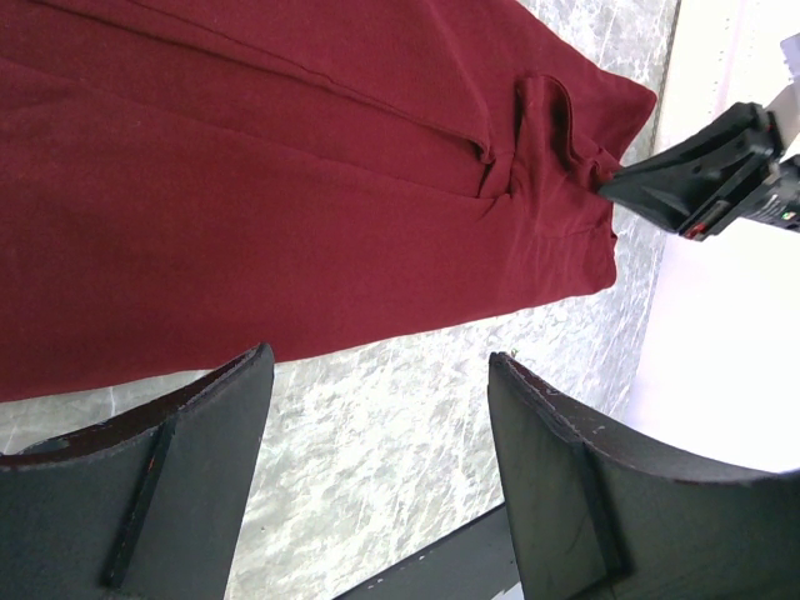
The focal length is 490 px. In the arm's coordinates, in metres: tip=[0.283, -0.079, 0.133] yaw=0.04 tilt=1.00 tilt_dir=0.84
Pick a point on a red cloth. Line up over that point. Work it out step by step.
Red cloth: pixel (313, 178)
Going straight down, the gripper lands at: (200, 300)
Offset right in the image ≈ 0.065 m
Offset up in the image ≈ 0.057 m
Image right, in the arm's axes = (cos(yaw), sin(yaw)) = (cos(0.04), sin(0.04)) = (0.999, 0.040)
Image up, in the arm's axes = (-sin(yaw), cos(yaw)) = (-0.040, 0.999)
Move = offset right × image right + offset up × image up = 0.065 × (0.999, 0.040) + 0.057 × (-0.040, 0.999) = (0.063, 0.060) m
Target = tip + move = (0.283, -0.079) + (0.063, 0.060) = (0.346, -0.019) m
Length of the move = √(0.063² + 0.060²) = 0.087 m
Lined up before moving (within 0.02 m)? 0.087 ≥ 0.02, so no
